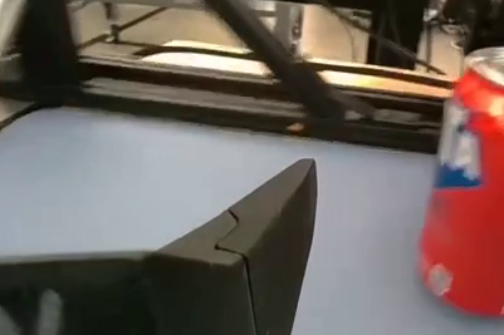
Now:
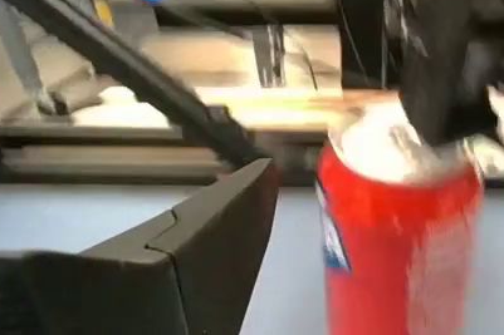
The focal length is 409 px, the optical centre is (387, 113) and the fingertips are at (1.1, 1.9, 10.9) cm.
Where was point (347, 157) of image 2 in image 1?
[495, 78]
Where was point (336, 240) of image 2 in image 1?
[468, 156]
